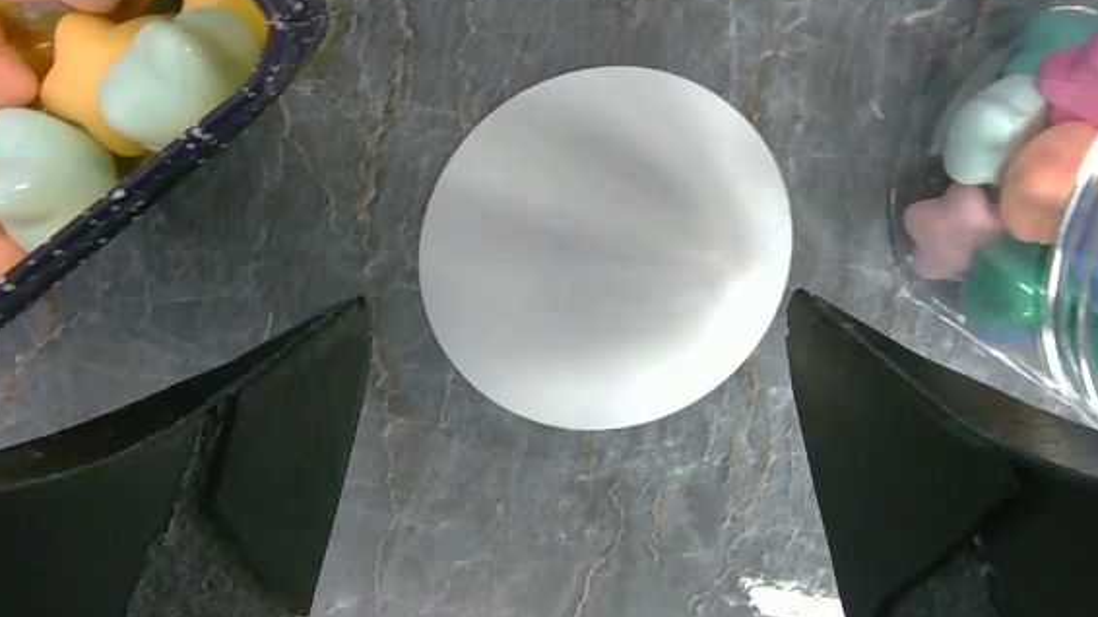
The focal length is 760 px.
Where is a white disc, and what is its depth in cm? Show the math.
Pixel: (606, 237)
Endpoints: (419, 248), (790, 248)
Size in the image = 790 − 419 = 371 px
Physical size ≈ 8.1 cm
Depth = focal length × physical size / size in the image = 760 × 8.1 / 371 = 16.6 cm
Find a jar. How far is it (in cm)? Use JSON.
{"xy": [1042, 210], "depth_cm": 14.1}
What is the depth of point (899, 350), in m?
0.111
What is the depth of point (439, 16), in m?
0.142
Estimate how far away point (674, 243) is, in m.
0.164
